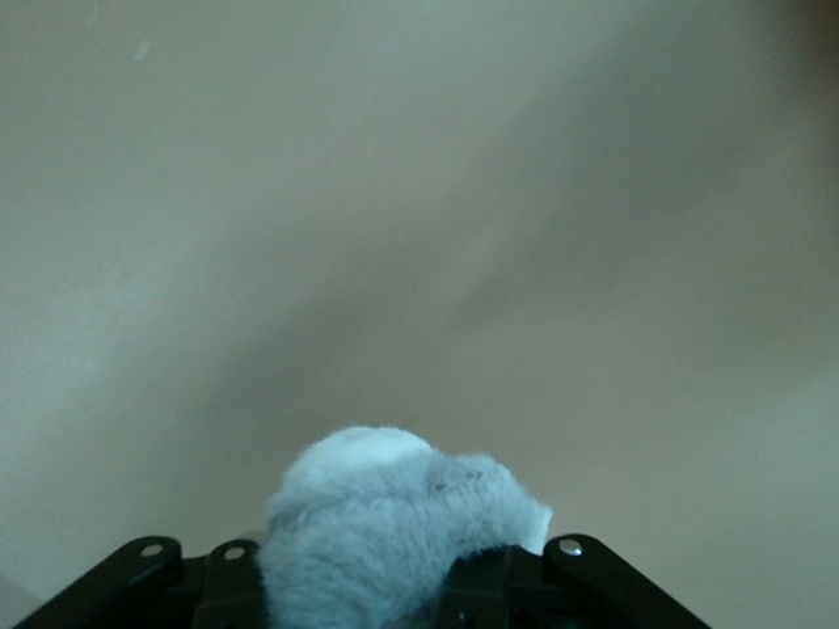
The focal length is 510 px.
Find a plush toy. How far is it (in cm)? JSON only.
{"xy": [374, 511], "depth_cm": 12.0}
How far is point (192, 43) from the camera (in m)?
0.245
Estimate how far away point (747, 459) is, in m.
0.362
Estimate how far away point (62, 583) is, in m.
0.349
